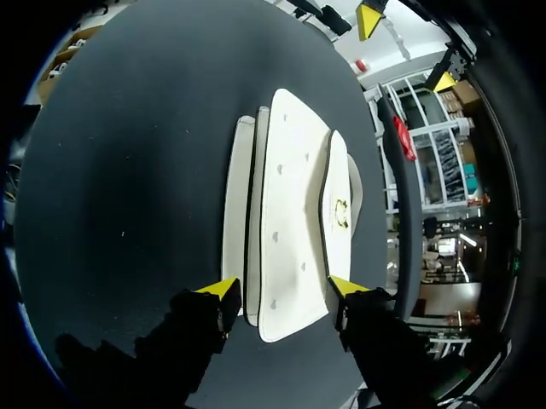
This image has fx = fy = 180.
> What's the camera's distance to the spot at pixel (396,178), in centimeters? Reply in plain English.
I'd say 86.2 cm.
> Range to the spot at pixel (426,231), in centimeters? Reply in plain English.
Close to 129.5 cm.
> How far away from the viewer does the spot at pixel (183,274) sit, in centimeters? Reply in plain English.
About 12.2 cm from the camera.
